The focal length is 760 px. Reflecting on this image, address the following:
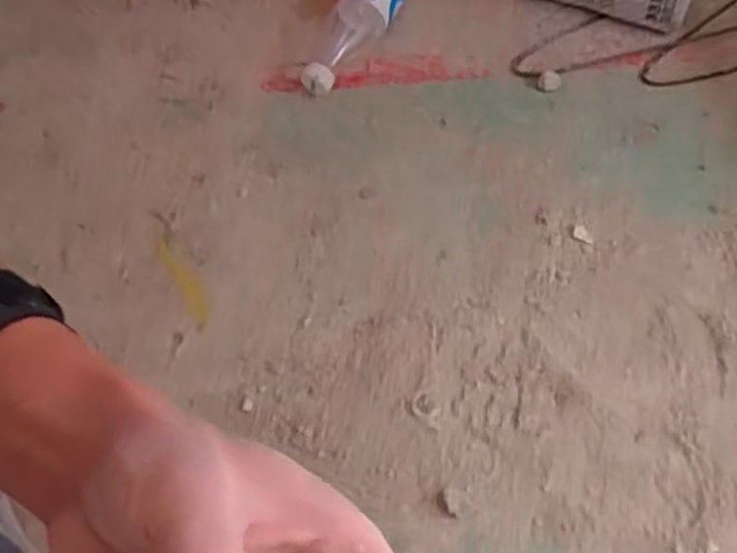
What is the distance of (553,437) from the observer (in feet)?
1.920

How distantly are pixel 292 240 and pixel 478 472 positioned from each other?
0.273 meters

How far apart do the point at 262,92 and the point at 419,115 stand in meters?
0.177

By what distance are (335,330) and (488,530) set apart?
8.18 inches

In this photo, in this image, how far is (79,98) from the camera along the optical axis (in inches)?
32.58

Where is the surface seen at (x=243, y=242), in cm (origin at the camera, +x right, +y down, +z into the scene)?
(-11.7, -3.2, 71.9)

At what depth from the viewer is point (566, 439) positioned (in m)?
0.583

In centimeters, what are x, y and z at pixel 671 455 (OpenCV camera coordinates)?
(23.1, 13.7, 57.1)

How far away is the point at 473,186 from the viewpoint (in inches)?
28.45

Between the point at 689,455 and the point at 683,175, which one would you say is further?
the point at 683,175

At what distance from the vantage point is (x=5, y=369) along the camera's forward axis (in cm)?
31.1

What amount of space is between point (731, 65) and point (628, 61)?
0.106 m

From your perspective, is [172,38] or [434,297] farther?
[172,38]

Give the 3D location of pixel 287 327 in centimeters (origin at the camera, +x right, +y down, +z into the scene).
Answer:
(-7.0, 4.4, 67.5)

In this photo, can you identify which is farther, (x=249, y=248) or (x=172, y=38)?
(x=172, y=38)

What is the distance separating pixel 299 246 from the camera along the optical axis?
707 millimetres

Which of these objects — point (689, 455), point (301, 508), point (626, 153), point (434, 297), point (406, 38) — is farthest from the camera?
point (406, 38)

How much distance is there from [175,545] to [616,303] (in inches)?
19.54

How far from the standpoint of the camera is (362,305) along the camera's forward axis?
26.35 inches

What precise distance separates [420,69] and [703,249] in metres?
0.351

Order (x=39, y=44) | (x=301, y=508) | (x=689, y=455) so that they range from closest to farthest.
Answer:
(x=301, y=508) < (x=689, y=455) < (x=39, y=44)

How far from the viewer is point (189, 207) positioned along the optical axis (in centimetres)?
74.1

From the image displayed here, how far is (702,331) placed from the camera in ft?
2.004
